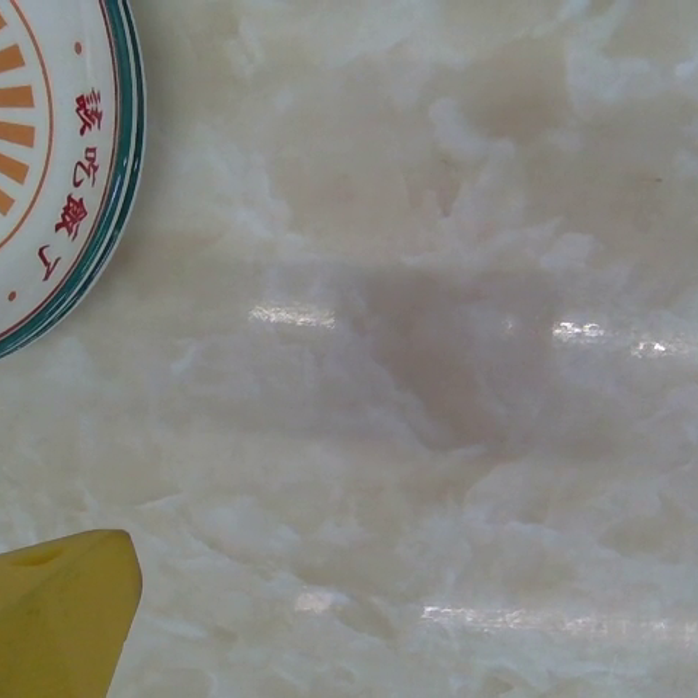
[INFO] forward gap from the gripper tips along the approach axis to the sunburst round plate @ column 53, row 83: 151 millimeters
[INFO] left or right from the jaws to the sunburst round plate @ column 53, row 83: left
